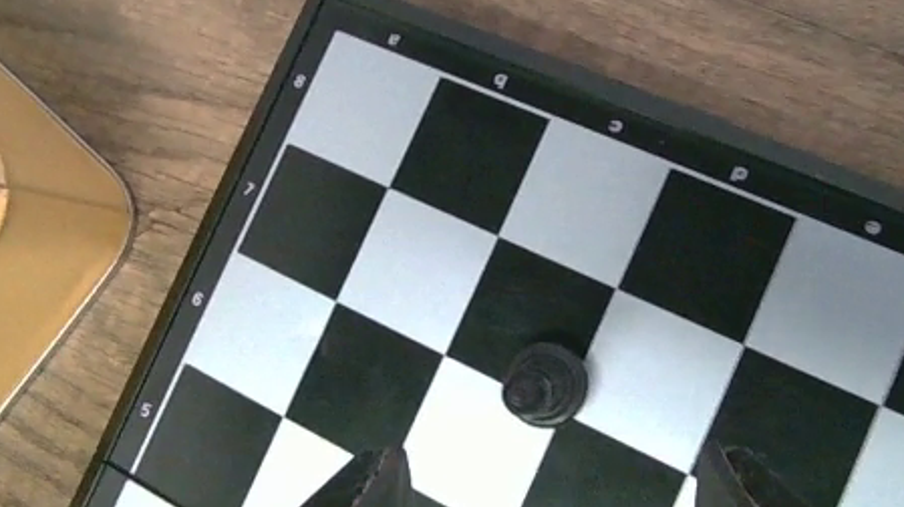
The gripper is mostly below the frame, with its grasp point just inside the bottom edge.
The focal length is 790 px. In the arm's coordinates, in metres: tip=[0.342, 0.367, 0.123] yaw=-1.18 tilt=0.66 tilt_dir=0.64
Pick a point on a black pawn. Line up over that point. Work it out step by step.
Black pawn: pixel (546, 385)
Where the gripper would land: (622, 436)
Error right in the picture ≈ -0.017 m
Error up in the picture ≈ 0.011 m
Picture right, in the arm's axes = (cos(yaw), sin(yaw)) = (cos(-1.18), sin(-1.18)) = (0.381, -0.925)
Picture up, in the arm's axes = (-sin(yaw), cos(yaw)) = (0.925, 0.381)
Move = error right × picture right + error up × picture up = -0.017 × (0.381, -0.925) + 0.011 × (0.925, 0.381) = (0.004, 0.020) m
New position = tip + move = (0.342, 0.367) + (0.004, 0.020) = (0.346, 0.387) m
Distance to move = √(0.004² + 0.020²) = 0.02040 m
Lined up before the move (within 0.02 m)? 0.02040 ≥ 0.02, so no
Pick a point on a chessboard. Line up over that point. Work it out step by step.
Chessboard: pixel (443, 202)
Where the gripper would land: (622, 436)
Error right in the picture ≈ -0.044 m
Error up in the picture ≈ 0.056 m
Picture right, in the arm's axes = (cos(yaw), sin(yaw)) = (cos(-1.18), sin(-1.18)) = (0.381, -0.925)
Picture up, in the arm's axes = (-sin(yaw), cos(yaw)) = (0.925, 0.381)
Move = error right × picture right + error up × picture up = -0.044 × (0.381, -0.925) + 0.056 × (0.925, 0.381) = (0.035, 0.062) m
New position = tip + move = (0.342, 0.367) + (0.035, 0.062) = (0.377, 0.429) m
Distance to move = √(0.035² + 0.062²) = 0.071 m
Lined up before the move (within 0.02 m)? 0.071 ≥ 0.02, so no
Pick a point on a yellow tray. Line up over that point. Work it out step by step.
Yellow tray: pixel (35, 234)
Where the gripper would land: (622, 436)
Error right in the picture ≈ -0.145 m
Error up in the picture ≈ 0.047 m
Picture right, in the arm's axes = (cos(yaw), sin(yaw)) = (cos(-1.18), sin(-1.18)) = (0.381, -0.925)
Picture up, in the arm's axes = (-sin(yaw), cos(yaw)) = (0.925, 0.381)
Move = error right × picture right + error up × picture up = -0.145 × (0.381, -0.925) + 0.047 × (0.925, 0.381) = (-0.012, 0.152) m
New position = tip + move = (0.342, 0.367) + (-0.012, 0.152) = (0.330, 0.519) m
Distance to move = √((-0.012)² + 0.152²) = 0.152 m
Lined up before the move (within 0.02 m)? 0.152 ≥ 0.02, so no
